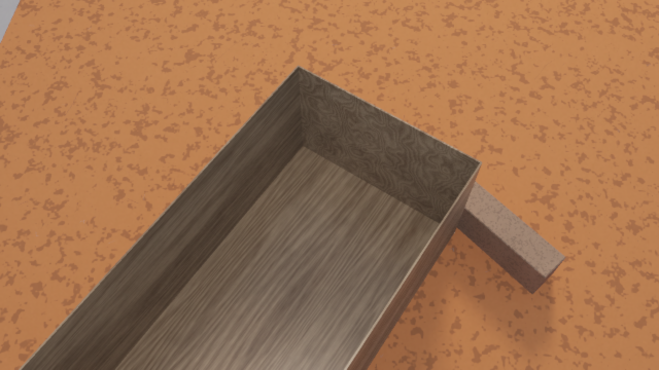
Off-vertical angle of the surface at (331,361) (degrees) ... 90°
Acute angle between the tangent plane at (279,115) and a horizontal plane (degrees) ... 90°
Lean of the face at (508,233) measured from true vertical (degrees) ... 90°
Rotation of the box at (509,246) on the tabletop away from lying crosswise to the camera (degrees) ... 48°
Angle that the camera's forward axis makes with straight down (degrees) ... 30°
